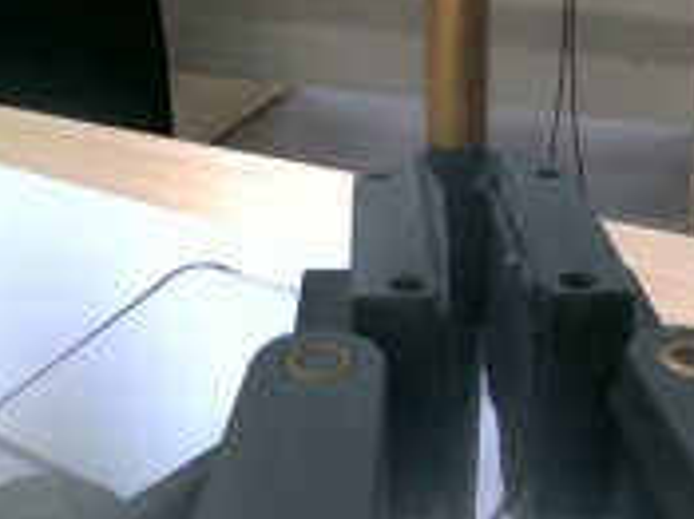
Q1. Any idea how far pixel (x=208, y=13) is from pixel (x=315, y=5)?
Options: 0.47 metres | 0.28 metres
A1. 0.28 metres

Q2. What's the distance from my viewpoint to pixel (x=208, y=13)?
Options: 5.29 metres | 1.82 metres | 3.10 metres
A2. 1.82 metres

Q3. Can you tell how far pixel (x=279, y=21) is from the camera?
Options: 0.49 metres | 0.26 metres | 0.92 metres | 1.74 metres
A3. 1.74 metres

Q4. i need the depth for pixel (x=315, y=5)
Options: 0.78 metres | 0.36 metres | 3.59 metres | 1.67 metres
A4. 1.67 metres

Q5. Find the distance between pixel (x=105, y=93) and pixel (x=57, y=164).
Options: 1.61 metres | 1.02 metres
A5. 1.02 metres

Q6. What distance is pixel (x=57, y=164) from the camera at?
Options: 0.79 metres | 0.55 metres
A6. 0.55 metres

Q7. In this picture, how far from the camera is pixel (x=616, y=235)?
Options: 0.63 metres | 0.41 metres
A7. 0.41 metres

